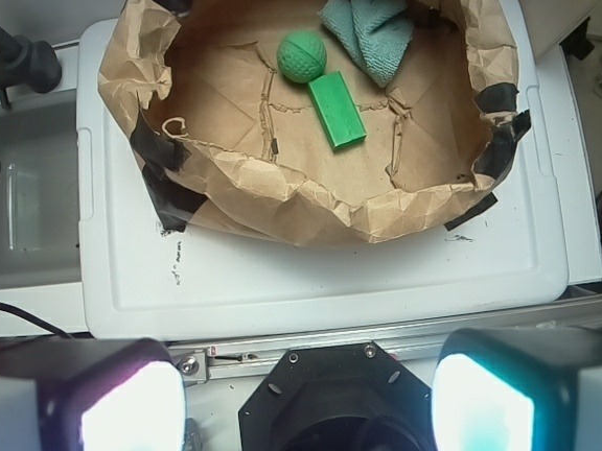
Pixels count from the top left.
> Of the spot at pixel (135, 45) and the spot at pixel (417, 351), which one is farther from the camera?
The spot at pixel (417, 351).
> Along the viewing direction, how far away is the spot at pixel (402, 119)? A rough figure will do.
32 cm.
> Range to the green block at (338, 109)? A rough figure will do.
31 cm.
> Tell me how far into the scene the spot at pixel (248, 36) sits, measured from the camera. A rough figure will do.
32 cm.
> What is the depth value of the spot at pixel (326, 255)? A rough figure will do.
32 cm.
> How far does the spot at pixel (272, 105) lie from the point of view of this shot? A rough figure will do.
32 cm.
